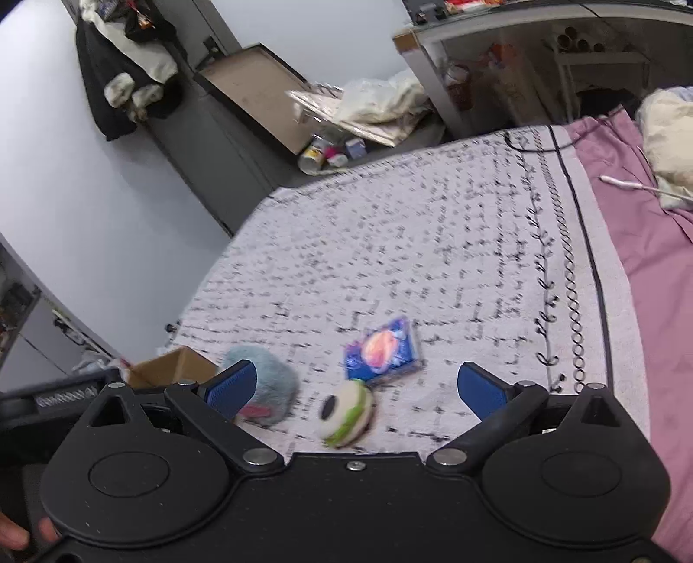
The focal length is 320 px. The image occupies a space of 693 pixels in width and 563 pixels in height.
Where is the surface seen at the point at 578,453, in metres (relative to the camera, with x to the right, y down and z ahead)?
(0.046, 0.034, 0.048)

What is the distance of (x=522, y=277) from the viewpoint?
28.2 cm

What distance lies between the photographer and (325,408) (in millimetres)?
265

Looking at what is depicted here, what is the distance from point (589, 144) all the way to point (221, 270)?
71.2 cm

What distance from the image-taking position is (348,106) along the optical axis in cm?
74.6

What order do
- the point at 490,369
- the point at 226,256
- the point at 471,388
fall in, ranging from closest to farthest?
the point at 471,388 → the point at 490,369 → the point at 226,256

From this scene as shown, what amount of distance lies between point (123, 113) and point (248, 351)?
1.420m

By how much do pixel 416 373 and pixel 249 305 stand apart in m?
0.319

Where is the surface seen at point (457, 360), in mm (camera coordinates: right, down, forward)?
(86, 63, 261)

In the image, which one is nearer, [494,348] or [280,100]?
[494,348]

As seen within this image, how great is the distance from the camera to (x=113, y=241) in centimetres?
117.8

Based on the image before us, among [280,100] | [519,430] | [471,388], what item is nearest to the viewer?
[519,430]

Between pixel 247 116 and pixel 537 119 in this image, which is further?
pixel 247 116

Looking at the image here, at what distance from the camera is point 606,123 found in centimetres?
34.8

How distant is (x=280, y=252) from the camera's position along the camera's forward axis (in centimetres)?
56.6

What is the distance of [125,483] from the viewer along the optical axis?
3.8cm

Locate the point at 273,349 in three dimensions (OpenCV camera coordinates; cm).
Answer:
(-10.5, 8.1, 40.1)

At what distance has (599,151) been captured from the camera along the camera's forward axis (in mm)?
343

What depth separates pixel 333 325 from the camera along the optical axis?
1.231 ft

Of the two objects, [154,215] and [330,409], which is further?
[154,215]

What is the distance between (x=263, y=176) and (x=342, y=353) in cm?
125.8

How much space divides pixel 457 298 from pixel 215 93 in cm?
85.0

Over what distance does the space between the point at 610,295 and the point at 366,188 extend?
43.9 centimetres
